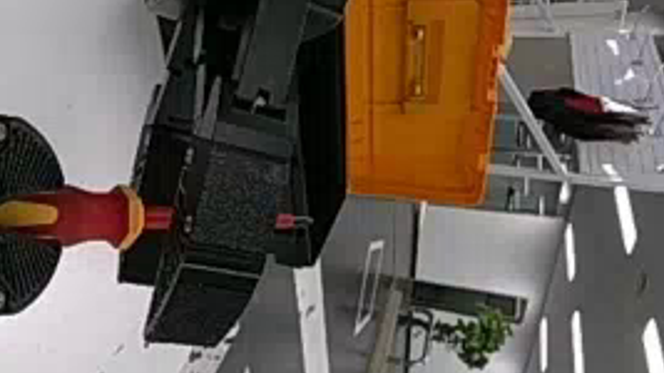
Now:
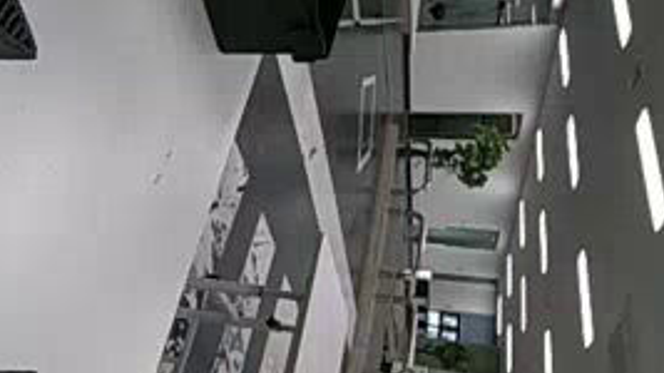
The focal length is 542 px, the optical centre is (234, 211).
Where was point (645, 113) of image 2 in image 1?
[652, 324]
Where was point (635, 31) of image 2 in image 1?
[640, 240]
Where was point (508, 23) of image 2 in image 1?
[516, 210]
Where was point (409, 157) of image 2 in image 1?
[409, 326]
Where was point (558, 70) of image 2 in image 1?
[564, 263]
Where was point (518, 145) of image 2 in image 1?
[522, 331]
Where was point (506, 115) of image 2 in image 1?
[510, 298]
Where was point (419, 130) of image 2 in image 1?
[422, 299]
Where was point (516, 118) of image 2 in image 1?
[520, 302]
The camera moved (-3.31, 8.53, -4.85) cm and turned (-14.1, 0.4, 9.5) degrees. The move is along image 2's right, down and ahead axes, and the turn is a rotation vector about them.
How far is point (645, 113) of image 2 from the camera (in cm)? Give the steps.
Match in image 1: (652, 324)
Lens distortion: small
Corrected for the turn = (652, 324) rotated by (14.1, -0.4, -9.5) degrees = (646, 120)
Parallax in y = 120 - 113 = 7 px, too small to triangulate
Depth by eye: about 502.6 cm
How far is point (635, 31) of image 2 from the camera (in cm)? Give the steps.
Match in image 1: (640, 240)
Lens distortion: small
Corrected for the turn = (640, 240) rotated by (14.1, -0.4, -9.5) degrees = (635, 36)
Parallax in y = 36 - 31 = 5 px, too small to triangulate
Depth by eye: about 558.9 cm
